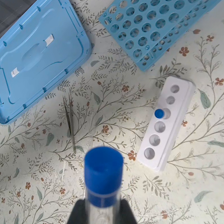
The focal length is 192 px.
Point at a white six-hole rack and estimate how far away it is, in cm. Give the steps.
Pixel: (173, 126)
Endpoints: (148, 167), (182, 79)
Span in the image = sqrt((182 - 148)^2 + (167 - 79)^2) = 94 px
True span: about 14.2 cm
Distance from the camera = focal length * true span / span in the image = 192 * 14.2 / 94 = 29.0 cm
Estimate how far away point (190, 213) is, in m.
0.31
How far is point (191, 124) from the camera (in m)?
0.33
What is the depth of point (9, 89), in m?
0.55
